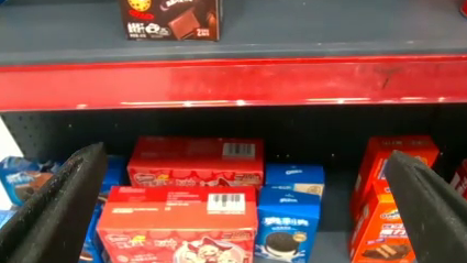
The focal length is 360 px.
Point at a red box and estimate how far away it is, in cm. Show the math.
Location: (177, 231)
Opposite edges: (99, 233), (255, 233)
Size in the image = 255 - 99 = 156 px
Real size ≈ 23.8 cm
Distance from the camera = focal length × real size / size in the image = 360 × 23.8 / 156 = 54.9 cm
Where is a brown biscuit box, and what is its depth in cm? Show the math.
Location: (169, 4)
Opposite edges: (121, 8), (221, 8)
Size in the image = 221 - 121 = 100 px
Real size ≈ 9.3 cm
Distance from the camera = focal length × real size / size in the image = 360 × 9.3 / 100 = 33.5 cm
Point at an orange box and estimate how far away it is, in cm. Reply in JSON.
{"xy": [379, 244], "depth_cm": 59.8}
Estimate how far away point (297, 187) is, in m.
0.607
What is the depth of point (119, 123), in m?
0.775
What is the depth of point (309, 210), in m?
0.565
